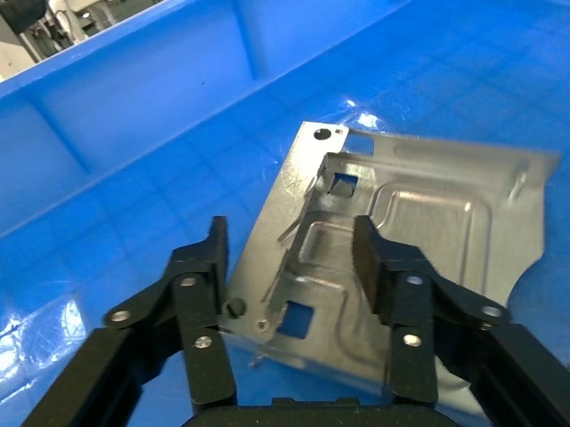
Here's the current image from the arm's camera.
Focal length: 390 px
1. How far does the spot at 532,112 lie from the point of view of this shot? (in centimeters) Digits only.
24.7
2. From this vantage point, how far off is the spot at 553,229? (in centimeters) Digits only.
19.5
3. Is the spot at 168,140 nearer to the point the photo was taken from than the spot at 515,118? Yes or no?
No
